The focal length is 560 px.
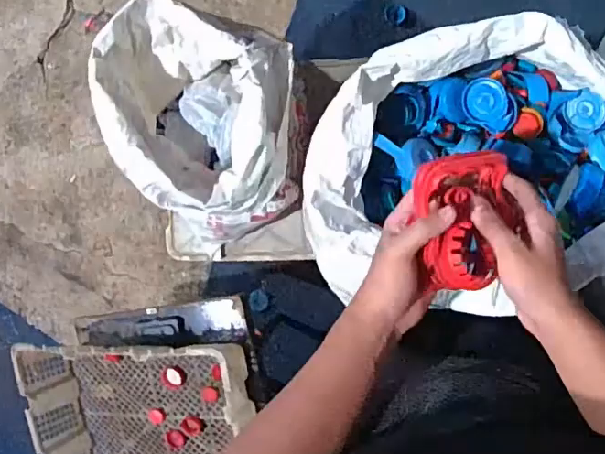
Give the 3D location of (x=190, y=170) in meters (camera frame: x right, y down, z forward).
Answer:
(-0.168, -0.078, 0.825)

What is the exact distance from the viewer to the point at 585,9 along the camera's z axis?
52.05 inches

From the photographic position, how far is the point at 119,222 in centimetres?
156.1

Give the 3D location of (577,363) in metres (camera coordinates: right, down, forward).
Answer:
(0.225, 0.125, 0.429)

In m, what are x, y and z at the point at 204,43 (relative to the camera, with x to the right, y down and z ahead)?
(-0.145, -0.246, 0.749)

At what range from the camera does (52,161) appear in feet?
5.347

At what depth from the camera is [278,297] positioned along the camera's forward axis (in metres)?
1.509

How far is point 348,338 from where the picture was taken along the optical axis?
1.578 ft

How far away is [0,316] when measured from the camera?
5.795 feet

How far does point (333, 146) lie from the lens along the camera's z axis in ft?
1.896

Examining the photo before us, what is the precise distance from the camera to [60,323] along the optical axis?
5.518ft

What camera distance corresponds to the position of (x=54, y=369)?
1.091 meters
